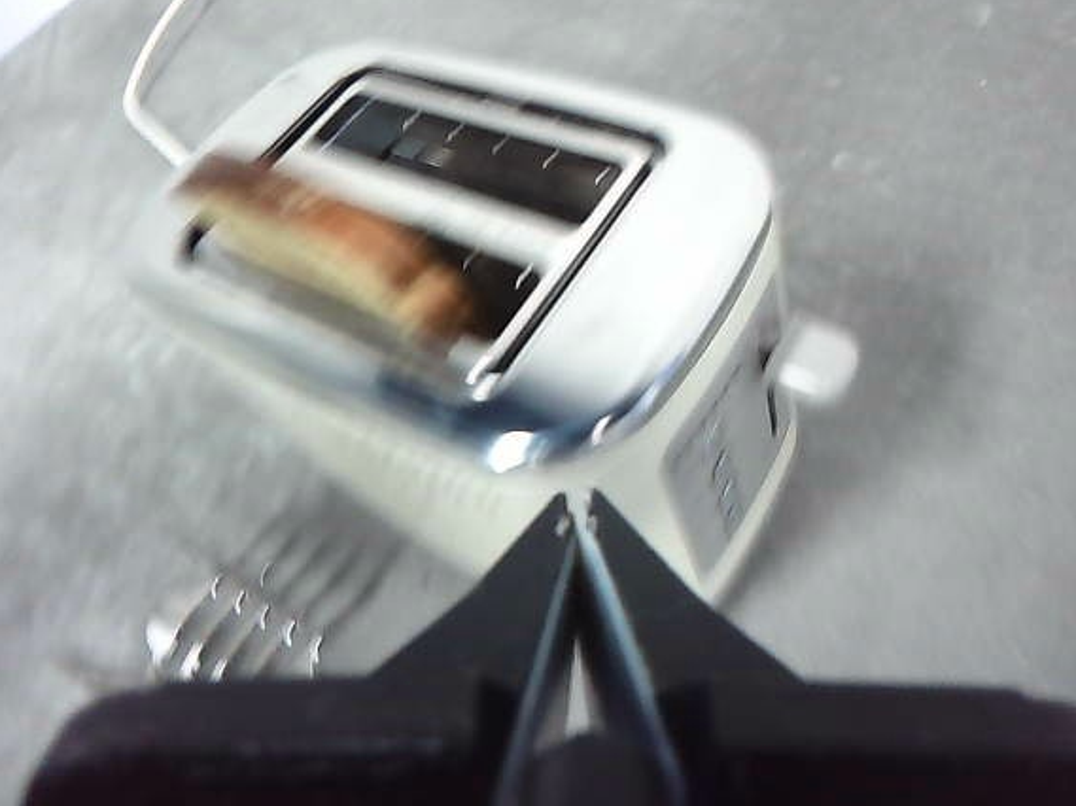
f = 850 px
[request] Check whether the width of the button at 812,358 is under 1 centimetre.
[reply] no
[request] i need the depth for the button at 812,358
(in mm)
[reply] about 290 millimetres
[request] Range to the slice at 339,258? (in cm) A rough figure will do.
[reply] about 27 centimetres
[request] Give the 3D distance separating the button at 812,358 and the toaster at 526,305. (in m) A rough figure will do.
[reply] about 0.10 metres
